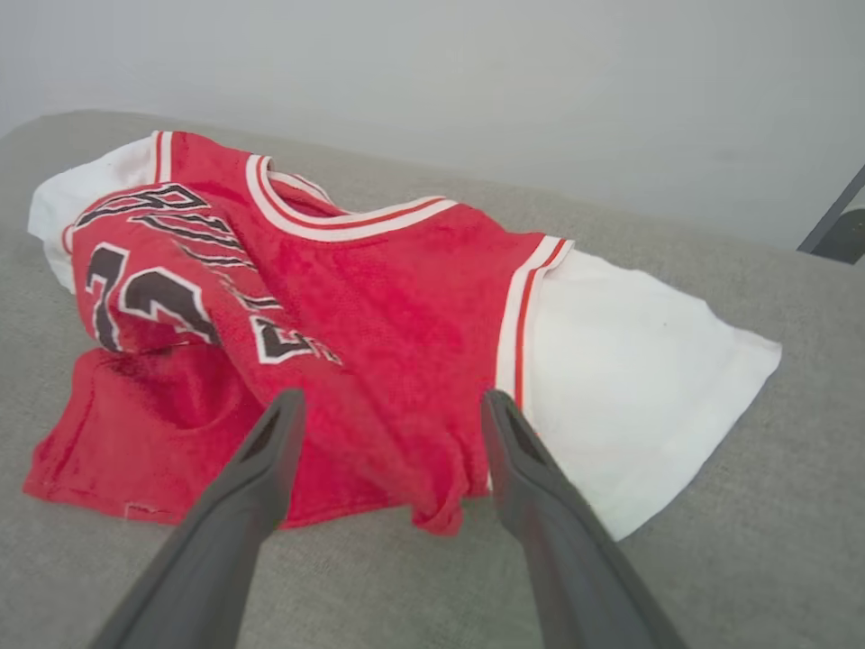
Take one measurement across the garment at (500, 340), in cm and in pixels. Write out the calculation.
Physical span ≈ 33.1 cm
Endpoints: (84, 323), (779, 353)
Apparent span = √((779 − 84)² + (353 − 323)²) = 696 px
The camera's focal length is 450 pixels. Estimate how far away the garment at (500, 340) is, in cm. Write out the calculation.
Distance = focal length × physical span / apparent span = 450 × 33.1 / 696 = 21.4 cm
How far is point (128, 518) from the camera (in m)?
0.20
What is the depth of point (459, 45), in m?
0.43
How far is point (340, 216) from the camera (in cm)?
29.3
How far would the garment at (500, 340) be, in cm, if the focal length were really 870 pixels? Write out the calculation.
Distance = focal length × physical span / apparent span = 870 × 33.1 / 696 = 41.4 cm
